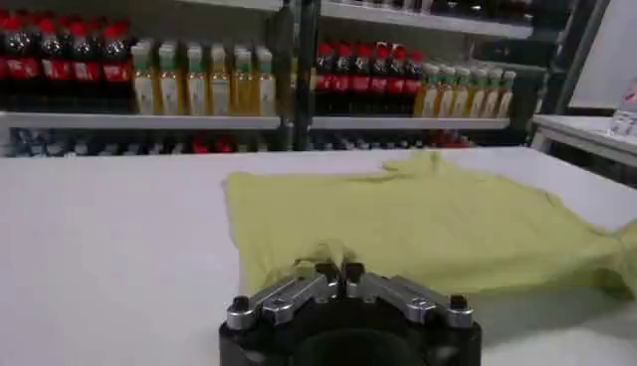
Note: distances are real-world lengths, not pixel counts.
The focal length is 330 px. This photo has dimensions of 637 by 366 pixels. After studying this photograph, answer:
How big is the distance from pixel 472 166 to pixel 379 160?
7.69 inches

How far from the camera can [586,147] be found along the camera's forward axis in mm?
1105

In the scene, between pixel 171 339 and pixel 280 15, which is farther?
pixel 280 15

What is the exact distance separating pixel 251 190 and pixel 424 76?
39.91 inches

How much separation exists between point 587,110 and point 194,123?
2.719 meters

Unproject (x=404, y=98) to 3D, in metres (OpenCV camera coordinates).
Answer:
(0.324, -0.337, 1.251)

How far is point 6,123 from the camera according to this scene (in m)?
0.876

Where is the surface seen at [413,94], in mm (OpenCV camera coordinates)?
(361, -355, 1259)

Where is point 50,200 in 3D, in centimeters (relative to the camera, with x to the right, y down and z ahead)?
(-33.5, 1.6, 40.5)

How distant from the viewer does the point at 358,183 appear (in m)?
0.540

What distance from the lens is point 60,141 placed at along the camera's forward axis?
1082mm

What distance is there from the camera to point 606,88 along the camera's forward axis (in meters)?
2.364

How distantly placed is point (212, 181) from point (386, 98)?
900mm

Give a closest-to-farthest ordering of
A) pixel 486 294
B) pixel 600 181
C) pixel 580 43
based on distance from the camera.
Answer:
pixel 486 294 → pixel 600 181 → pixel 580 43

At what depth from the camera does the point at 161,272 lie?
31.4cm

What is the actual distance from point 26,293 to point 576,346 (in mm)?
470

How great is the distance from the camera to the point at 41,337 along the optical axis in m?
0.241

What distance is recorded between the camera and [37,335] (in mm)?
243

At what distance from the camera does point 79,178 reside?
1.512 feet

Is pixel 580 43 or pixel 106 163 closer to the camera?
pixel 106 163

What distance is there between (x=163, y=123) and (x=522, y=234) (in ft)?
3.186

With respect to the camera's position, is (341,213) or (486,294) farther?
(341,213)

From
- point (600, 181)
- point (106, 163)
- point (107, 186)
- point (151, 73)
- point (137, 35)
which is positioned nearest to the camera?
point (107, 186)
